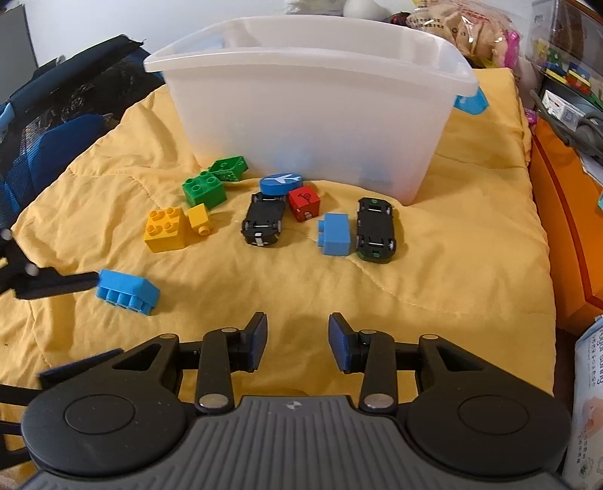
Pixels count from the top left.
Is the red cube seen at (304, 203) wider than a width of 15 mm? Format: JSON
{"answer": true}
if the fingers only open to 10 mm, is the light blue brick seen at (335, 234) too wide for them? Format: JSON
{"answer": true}
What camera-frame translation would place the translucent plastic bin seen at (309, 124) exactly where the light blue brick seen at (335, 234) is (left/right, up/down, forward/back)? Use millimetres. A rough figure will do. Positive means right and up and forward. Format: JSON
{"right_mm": 18, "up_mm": -87, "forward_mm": 0}
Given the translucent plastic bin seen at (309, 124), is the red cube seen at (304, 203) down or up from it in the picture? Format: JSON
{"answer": "down"}
